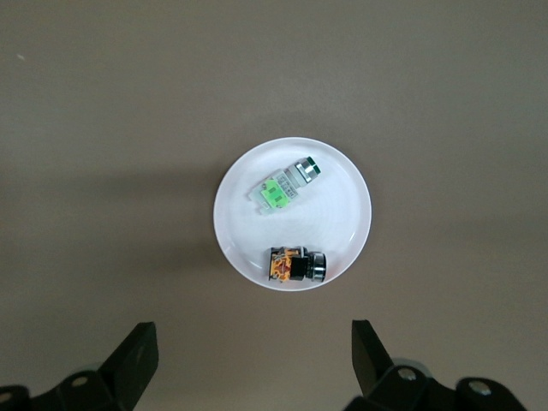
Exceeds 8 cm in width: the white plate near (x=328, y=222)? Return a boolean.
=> true
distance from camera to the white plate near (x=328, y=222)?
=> 16.0 in
